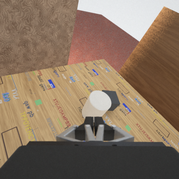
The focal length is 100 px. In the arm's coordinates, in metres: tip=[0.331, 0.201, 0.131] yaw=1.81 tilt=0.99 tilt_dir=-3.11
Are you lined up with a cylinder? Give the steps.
Cylinder: pixel (96, 104)
Where the gripper would land if lowered straight down: (78, 138)
Gap right in the image ~ 0.019 m
Gap up in the image ~ 0.051 m
Image right, in the arm's axes = (cos(yaw), sin(yaw)) = (cos(1.81), sin(1.81)) = (-0.237, 0.972)
Image up, in the arm's axes = (-sin(yaw), cos(yaw)) = (-0.972, -0.237)
Move = gap right * image right + gap up * image up = 0.019 * (-0.237, 0.972) + 0.051 * (-0.972, -0.237) = (-0.054, 0.006) m
Target = tip + move = (0.331, 0.201) + (-0.054, 0.006) = (0.277, 0.207) m
Distance to move = sqrt((-0.054)**2 + 0.006**2) = 0.054 m
Lined up (within 0.02 m)? 0.054 >= 0.02, so no
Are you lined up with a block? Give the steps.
Block: pixel (113, 99)
Where the gripper would land if lowered straight down: (78, 138)
Gap right in the image ~ 0.079 m
Gap up in the image ~ 0.095 m
Image right, in the arm's axes = (cos(yaw), sin(yaw)) = (cos(1.81), sin(1.81)) = (-0.237, 0.972)
Image up, in the arm's axes = (-sin(yaw), cos(yaw)) = (-0.972, -0.237)
Move = gap right * image right + gap up * image up = 0.079 * (-0.237, 0.972) + 0.095 * (-0.972, -0.237) = (-0.111, 0.054) m
Target = tip + move = (0.331, 0.201) + (-0.111, 0.054) = (0.220, 0.255) m
Distance to move = sqrt((-0.111)**2 + 0.054**2) = 0.123 m
Lined up (within 0.02 m)? 0.123 >= 0.02, so no
